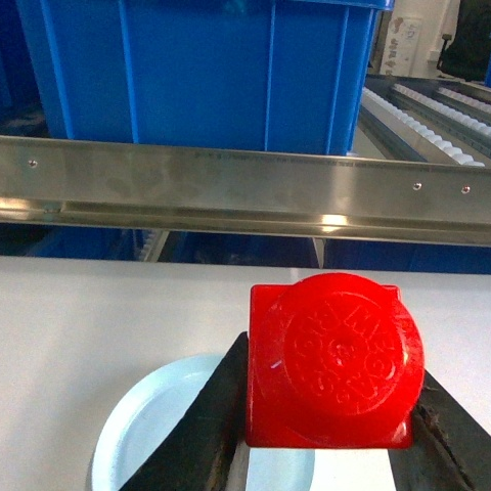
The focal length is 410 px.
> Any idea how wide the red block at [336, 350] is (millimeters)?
Approximately 31 millimeters
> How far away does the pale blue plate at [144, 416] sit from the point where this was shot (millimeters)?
Approximately 371 millimeters
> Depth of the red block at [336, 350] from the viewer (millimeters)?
Approximately 67 millimeters
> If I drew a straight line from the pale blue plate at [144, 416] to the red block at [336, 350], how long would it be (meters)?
Approximately 0.357 meters
